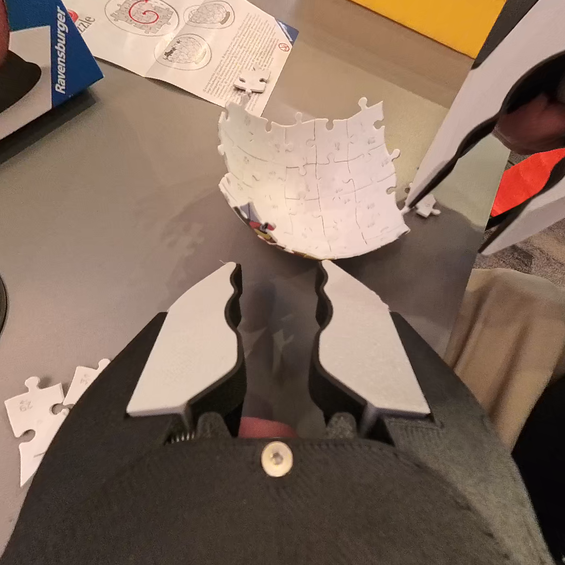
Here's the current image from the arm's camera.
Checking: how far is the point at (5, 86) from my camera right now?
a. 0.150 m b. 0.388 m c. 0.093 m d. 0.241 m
a.
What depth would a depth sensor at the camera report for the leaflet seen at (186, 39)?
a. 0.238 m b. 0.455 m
a.
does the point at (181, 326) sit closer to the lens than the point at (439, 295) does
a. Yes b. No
a.
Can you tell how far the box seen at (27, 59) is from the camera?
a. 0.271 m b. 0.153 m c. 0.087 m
b.
